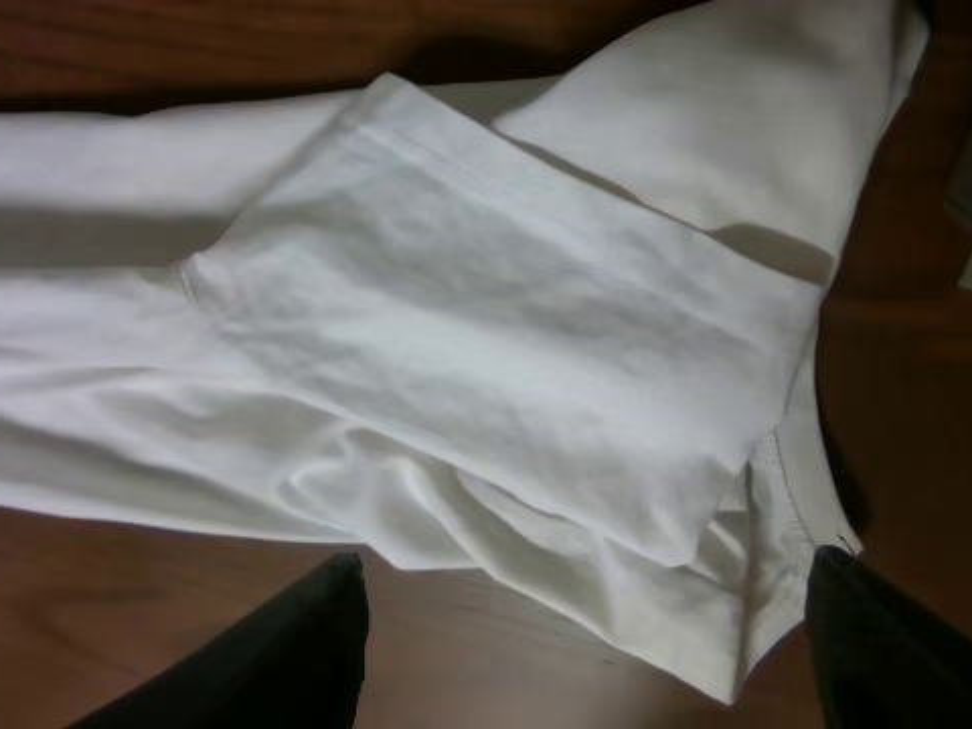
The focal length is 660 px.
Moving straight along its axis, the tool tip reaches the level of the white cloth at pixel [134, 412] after 151 mm.
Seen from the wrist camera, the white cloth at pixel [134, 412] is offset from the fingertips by 176 mm left.
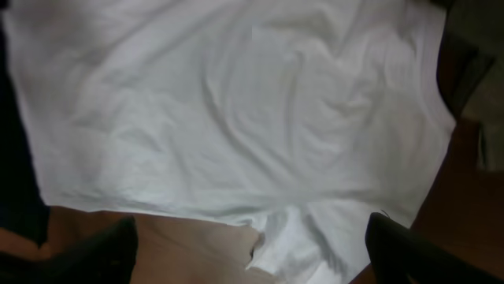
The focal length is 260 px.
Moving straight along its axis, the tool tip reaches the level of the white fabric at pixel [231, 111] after 287 mm.
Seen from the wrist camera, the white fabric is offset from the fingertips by 28 mm left.
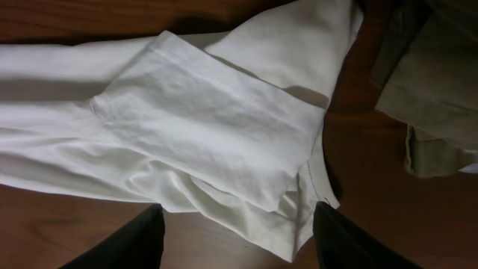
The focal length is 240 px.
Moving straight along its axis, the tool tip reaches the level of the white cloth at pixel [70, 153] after 155 mm.
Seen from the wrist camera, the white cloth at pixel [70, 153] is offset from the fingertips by 181 mm left.
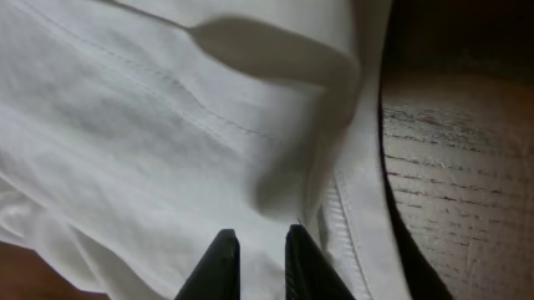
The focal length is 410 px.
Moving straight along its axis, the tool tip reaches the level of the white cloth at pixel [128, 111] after 60 mm.
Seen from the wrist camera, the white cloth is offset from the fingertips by 47 mm left.
